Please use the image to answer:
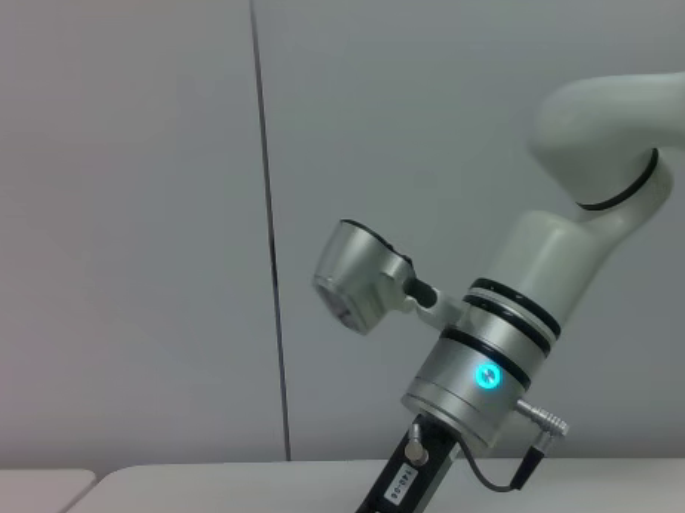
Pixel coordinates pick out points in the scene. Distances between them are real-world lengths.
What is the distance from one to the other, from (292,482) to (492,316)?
1.054ft

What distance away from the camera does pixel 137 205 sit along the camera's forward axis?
789mm

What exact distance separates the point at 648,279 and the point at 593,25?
0.686ft

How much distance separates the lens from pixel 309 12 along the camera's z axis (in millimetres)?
734

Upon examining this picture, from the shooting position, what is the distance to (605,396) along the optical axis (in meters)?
0.764

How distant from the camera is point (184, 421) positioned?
822 millimetres

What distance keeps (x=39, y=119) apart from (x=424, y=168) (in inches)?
13.14

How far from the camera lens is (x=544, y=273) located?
0.503 meters

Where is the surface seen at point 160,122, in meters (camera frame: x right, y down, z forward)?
(-0.154, -0.114, 0.771)

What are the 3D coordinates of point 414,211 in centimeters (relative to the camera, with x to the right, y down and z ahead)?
(6.0, -3.8, 75.7)

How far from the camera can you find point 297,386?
2.633 feet

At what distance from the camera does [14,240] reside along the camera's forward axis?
81.0cm

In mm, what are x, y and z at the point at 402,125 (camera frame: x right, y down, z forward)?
(50, -108, 743)

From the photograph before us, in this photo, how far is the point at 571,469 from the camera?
29.02 inches

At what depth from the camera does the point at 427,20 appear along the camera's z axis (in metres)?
0.722

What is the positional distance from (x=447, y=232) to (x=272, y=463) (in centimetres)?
25.5

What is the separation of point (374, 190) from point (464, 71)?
0.122 meters

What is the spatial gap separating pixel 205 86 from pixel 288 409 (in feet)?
0.957
